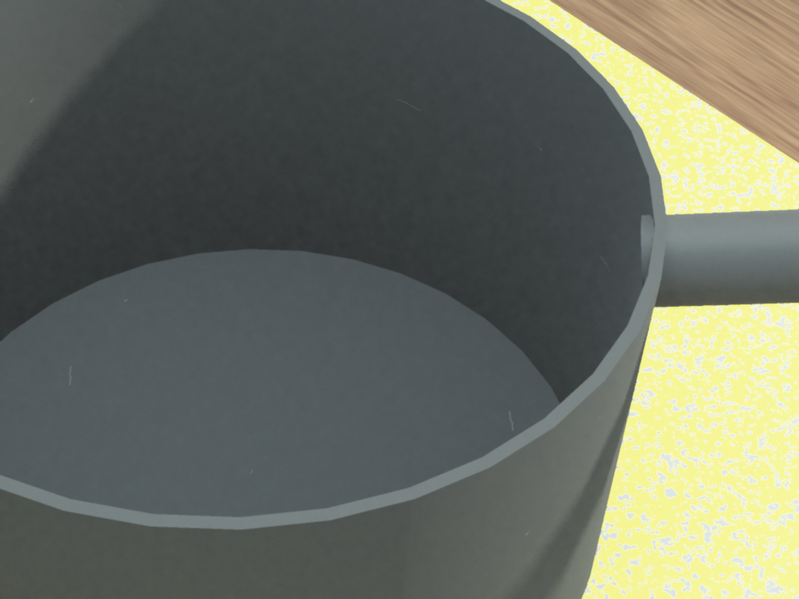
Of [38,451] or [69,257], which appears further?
[69,257]

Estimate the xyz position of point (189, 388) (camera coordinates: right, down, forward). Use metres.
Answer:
(-0.061, 0.026, 0.505)

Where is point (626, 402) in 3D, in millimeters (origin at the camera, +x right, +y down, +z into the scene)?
(52, 24, 398)

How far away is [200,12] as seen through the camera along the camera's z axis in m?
0.483

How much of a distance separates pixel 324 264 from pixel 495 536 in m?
0.191

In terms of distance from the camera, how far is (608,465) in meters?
0.406

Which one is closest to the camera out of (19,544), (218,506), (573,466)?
(19,544)

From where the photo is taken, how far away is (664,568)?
0.470 meters

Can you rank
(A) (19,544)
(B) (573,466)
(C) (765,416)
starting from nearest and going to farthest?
(A) (19,544), (B) (573,466), (C) (765,416)

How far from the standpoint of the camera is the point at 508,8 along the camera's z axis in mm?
454

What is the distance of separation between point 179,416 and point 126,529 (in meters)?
0.163

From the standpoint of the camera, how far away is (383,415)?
500mm

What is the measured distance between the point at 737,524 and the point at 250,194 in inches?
6.97

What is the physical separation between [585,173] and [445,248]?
81 millimetres

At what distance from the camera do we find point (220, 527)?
1.092 ft

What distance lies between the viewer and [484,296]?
20.60 inches

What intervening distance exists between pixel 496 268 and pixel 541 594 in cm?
13.0

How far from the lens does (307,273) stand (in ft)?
1.772

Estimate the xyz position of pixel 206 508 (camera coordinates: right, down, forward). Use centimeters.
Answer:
(-5.3, 5.8, 47.4)

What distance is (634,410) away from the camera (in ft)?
1.673

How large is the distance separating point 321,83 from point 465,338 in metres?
0.089

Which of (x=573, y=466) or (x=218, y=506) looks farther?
(x=218, y=506)
